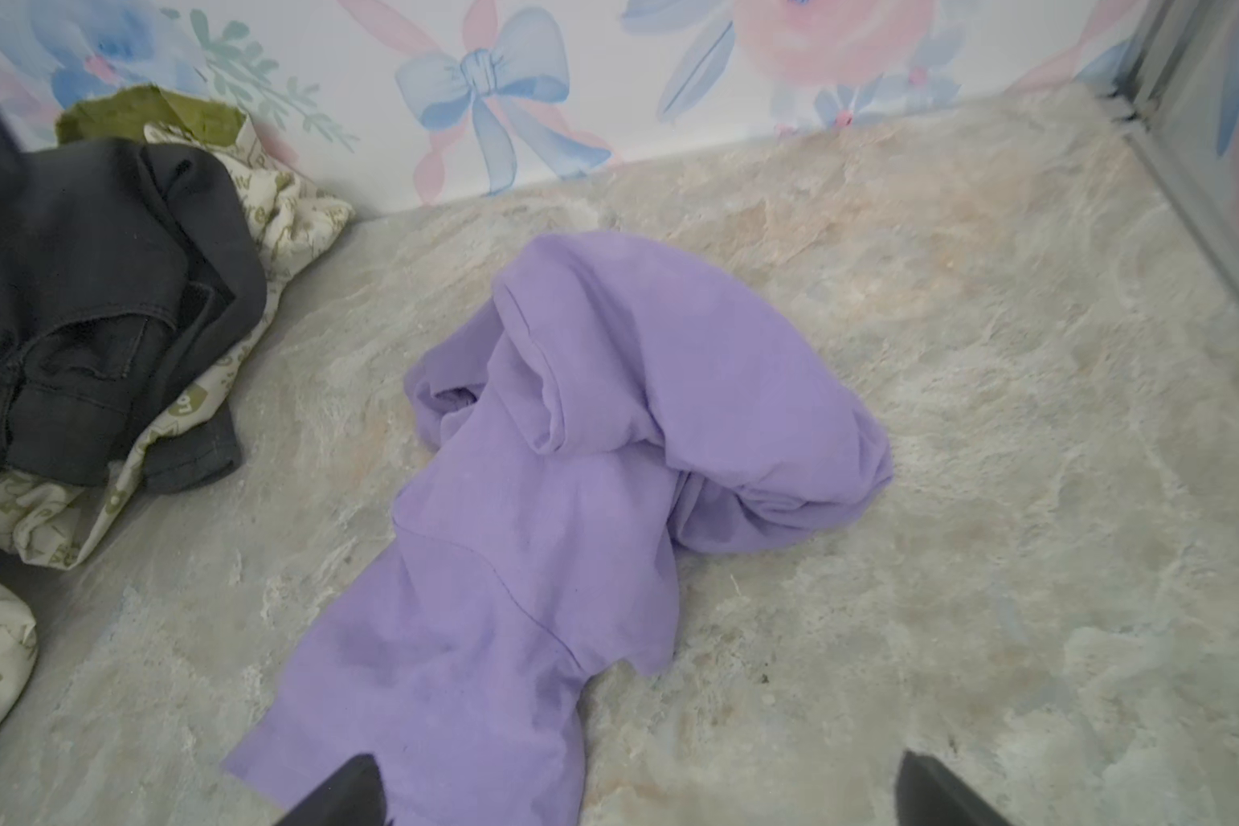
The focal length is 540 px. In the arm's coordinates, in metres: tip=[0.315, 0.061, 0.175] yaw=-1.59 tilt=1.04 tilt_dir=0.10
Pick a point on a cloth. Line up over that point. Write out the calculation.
Cloth: pixel (637, 418)
Going straight down, the gripper lands at: (717, 813)
Error right in the image ≈ -0.018 m
Error up in the image ≈ 0.138 m
Image right, in the arm's axes = (cos(yaw), sin(yaw)) = (cos(-1.59), sin(-1.59)) = (-0.019, -1.000)
Image up, in the arm's axes = (-sin(yaw), cos(yaw)) = (1.000, -0.019)
Move = error right * image right + error up * image up = -0.018 * (-0.019, -1.000) + 0.138 * (1.000, -0.019) = (0.138, 0.015) m
Target = tip + move = (0.315, 0.061) + (0.138, 0.015) = (0.453, 0.076) m
Length of the move = sqrt(0.138^2 + 0.015^2) = 0.139 m
Lined up already (within 0.02 m)? 0.139 >= 0.02, so no
